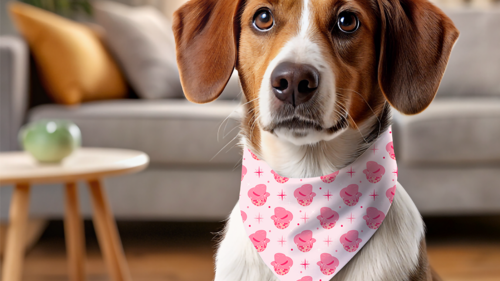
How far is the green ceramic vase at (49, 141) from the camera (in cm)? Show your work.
Edge pixels: (18, 137), (81, 137)
True size ≈ 18.0 cm
Size in pixels = 81 - 18 = 63 px
Focal length ≈ 760 px
Depth = focal length * true size / size in pixels = 760 * 18.0 / 63 = 217.1 cm
